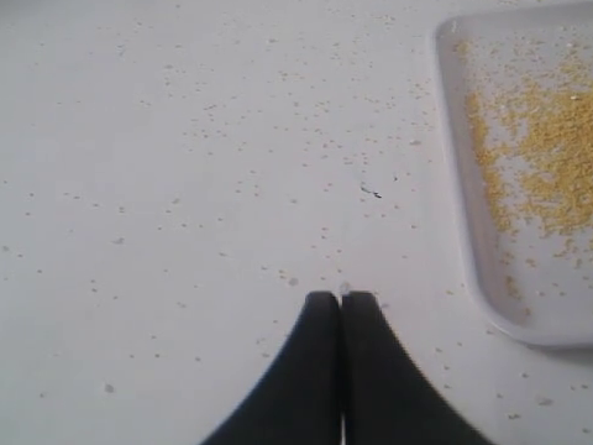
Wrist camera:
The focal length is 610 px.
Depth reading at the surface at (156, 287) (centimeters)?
30.8
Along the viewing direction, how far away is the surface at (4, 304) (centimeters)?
31.6
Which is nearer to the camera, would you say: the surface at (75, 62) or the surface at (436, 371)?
surface at (436, 371)
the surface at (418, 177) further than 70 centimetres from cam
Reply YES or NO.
NO
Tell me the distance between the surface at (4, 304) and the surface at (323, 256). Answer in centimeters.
15.9
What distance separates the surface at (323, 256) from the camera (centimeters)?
30.2
